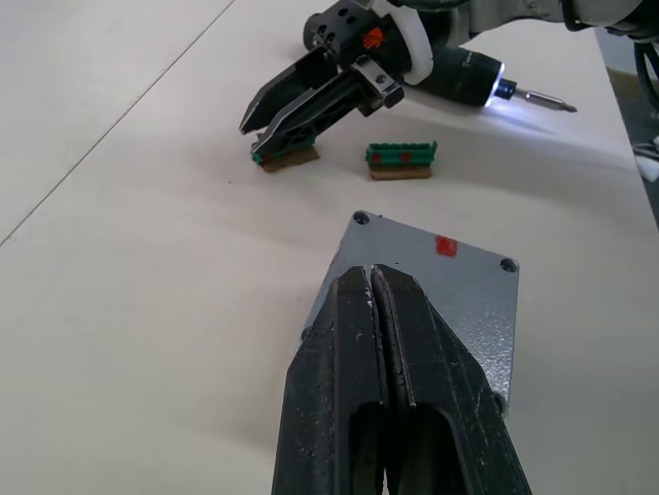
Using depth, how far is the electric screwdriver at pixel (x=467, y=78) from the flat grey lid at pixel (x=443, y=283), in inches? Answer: Approximately 8.1 in.
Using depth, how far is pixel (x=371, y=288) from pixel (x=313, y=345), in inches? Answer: Approximately 0.7 in.
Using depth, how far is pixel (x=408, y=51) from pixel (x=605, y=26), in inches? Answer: Approximately 4.6 in.
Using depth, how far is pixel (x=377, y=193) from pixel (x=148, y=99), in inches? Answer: Approximately 7.2 in.
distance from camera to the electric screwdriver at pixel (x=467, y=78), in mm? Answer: 298 mm from the camera.
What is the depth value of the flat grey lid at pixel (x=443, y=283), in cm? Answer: It's about 15.8 cm away.
